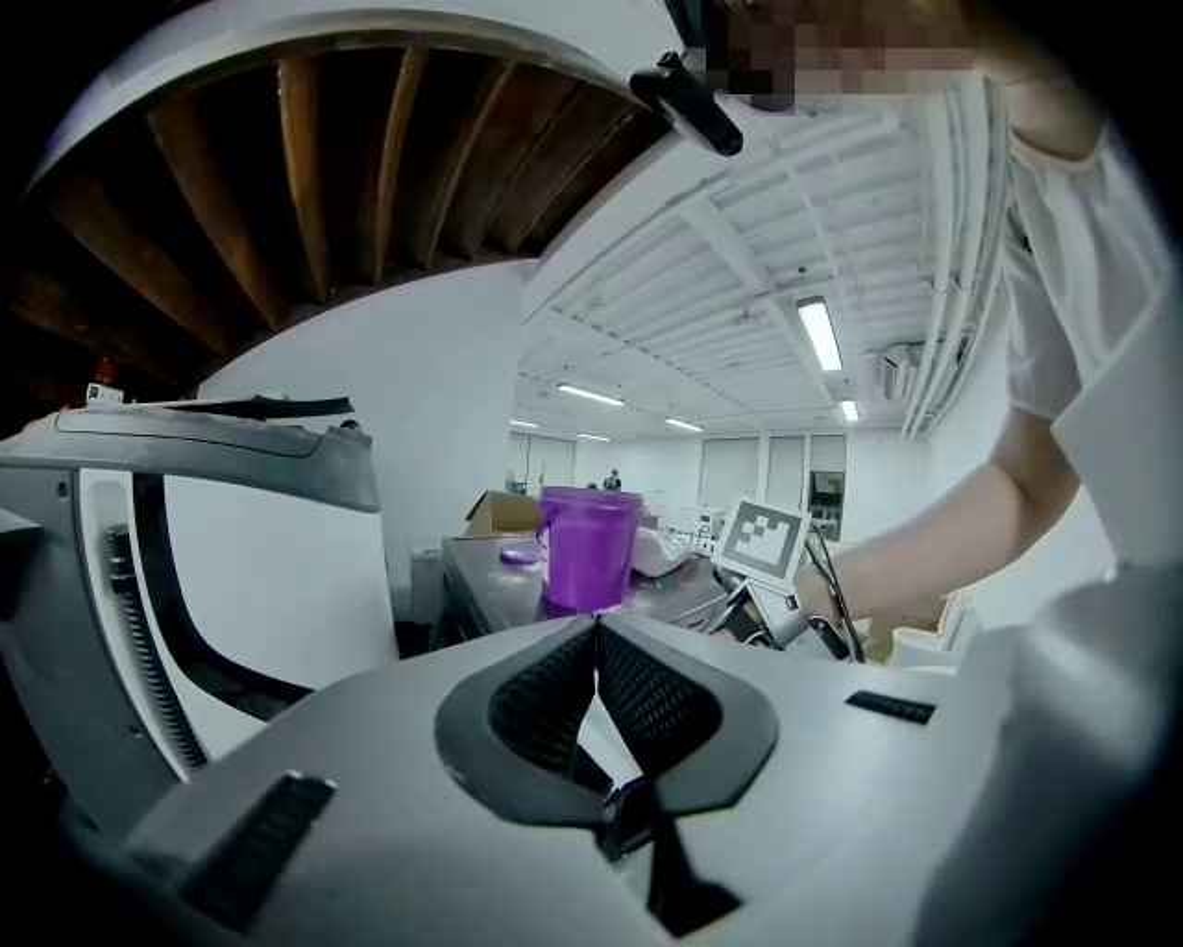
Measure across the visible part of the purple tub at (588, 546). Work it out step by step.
Actual size ≈ 12.4 cm
Opposite edges: (546, 550), (633, 550)
Apparent size = 633 - 546 = 87 px
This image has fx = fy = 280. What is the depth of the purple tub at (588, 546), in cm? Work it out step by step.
Distance from the camera = focal length * actual size / apparent size = 280 * 12.4 / 87 = 39.9 cm
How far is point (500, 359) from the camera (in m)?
1.670
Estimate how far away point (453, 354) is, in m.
1.458
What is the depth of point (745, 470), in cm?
488.0
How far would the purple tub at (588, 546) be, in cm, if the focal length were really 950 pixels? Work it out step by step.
Distance from the camera = focal length * actual size / apparent size = 950 * 12.4 / 87 = 135.4 cm
